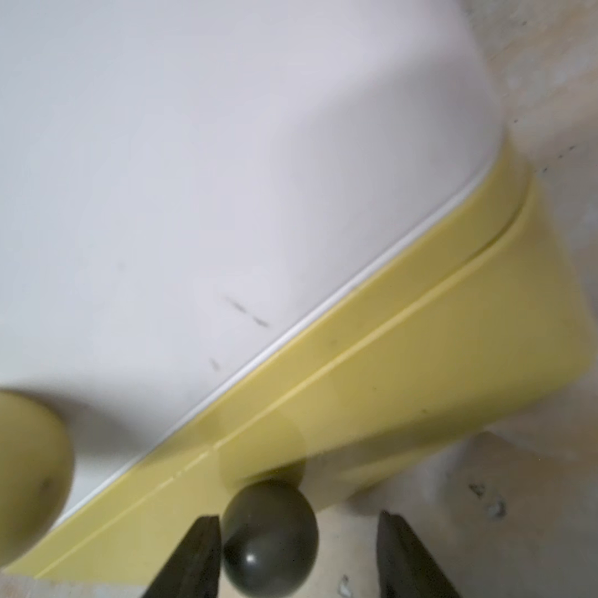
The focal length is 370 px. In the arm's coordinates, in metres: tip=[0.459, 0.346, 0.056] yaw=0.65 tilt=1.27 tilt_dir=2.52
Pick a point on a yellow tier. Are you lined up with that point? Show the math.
Yellow tier: pixel (400, 356)
Spot straight below the gripper: (289, 535)
Offset right in the image ≈ 0.046 m
Offset up in the image ≈ 0.022 m
Image right, in the arm's axes = (cos(yaw), sin(yaw)) = (cos(0.65), sin(0.65)) = (0.796, 0.605)
Image up, in the arm's axes = (-sin(yaw), cos(yaw)) = (-0.605, 0.796)
Move = offset right × image right + offset up × image up = 0.046 × (0.796, 0.605) + 0.022 × (-0.605, 0.796) = (0.023, 0.045) m
New position = tip + move = (0.459, 0.346) + (0.023, 0.045) = (0.482, 0.391) m
Distance to move = √(0.023² + 0.045²) = 0.051 m
Lined up (within 0.02 m)? 0.051 ≥ 0.02, so no
